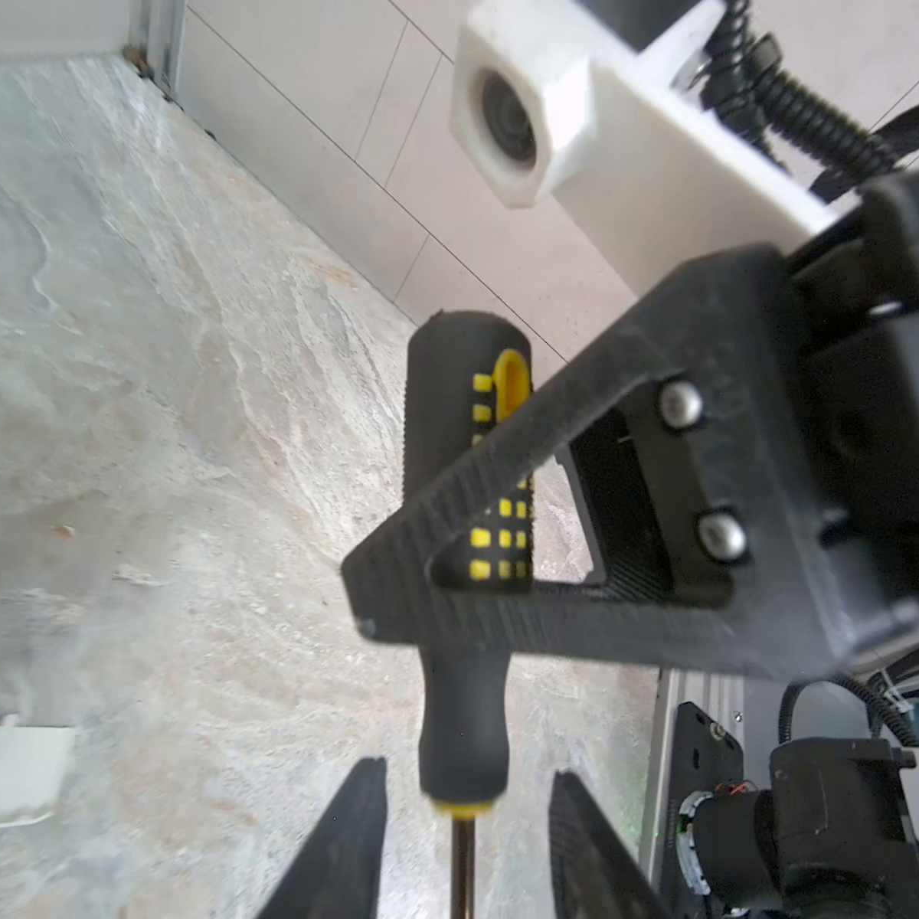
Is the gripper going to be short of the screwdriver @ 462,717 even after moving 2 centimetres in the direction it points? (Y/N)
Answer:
N
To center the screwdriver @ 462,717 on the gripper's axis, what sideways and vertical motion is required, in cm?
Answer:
About 0.0 centimetres right and 0.6 centimetres up.
